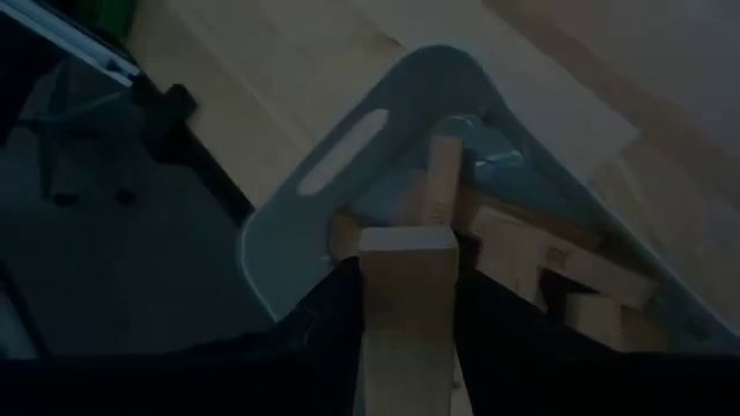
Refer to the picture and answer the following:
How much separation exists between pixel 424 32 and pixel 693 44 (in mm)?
132

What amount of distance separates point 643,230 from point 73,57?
1.436ft

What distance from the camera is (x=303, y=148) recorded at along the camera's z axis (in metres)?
0.26

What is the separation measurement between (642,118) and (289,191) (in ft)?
0.58

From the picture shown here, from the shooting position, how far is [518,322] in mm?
68

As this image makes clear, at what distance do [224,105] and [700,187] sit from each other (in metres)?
0.29

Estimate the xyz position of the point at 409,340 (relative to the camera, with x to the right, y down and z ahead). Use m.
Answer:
(0.010, 0.037, 0.106)

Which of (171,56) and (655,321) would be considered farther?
(171,56)

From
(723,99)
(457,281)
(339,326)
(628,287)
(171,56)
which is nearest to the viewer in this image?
(339,326)

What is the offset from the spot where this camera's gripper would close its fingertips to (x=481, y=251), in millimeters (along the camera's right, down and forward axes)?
(36, -1, 53)

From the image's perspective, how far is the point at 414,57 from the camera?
0.474 ft

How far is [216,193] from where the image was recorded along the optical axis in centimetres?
28.5

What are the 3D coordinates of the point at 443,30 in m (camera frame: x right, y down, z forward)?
(0.041, -0.105, 0.219)

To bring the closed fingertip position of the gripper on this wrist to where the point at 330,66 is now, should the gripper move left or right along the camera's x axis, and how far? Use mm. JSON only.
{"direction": "left", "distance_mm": 39}

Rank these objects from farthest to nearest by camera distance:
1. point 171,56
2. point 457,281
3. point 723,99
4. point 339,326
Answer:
point 171,56
point 723,99
point 457,281
point 339,326

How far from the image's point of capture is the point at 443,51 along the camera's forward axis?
14.1cm

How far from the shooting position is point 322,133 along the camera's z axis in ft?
0.82

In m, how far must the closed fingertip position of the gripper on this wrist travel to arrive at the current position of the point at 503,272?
0.07

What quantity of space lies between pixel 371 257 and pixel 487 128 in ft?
0.45

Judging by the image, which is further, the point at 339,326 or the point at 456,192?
the point at 456,192

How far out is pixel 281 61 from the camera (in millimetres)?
260

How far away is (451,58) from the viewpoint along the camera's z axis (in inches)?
5.68

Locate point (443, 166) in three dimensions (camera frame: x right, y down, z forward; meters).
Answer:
(0.034, -0.021, 0.180)

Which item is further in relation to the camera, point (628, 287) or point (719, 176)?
point (719, 176)

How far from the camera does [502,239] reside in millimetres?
156

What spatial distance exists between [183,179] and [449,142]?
22.3cm

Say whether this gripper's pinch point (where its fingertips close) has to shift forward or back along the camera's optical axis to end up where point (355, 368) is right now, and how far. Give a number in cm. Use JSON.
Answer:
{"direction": "back", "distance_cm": 2.1}
